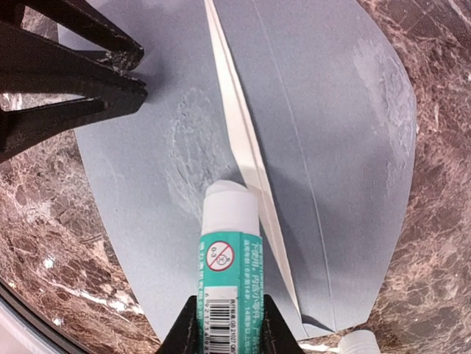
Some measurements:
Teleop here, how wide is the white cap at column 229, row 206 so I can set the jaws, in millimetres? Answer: ~19mm
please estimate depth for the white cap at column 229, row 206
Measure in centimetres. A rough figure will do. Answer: ~9cm
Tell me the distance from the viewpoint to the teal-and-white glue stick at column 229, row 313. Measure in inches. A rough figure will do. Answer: ~3in
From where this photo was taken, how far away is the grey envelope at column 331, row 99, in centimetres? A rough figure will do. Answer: ~9cm
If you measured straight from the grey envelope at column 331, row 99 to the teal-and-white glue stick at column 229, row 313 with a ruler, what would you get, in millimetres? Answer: ~88mm
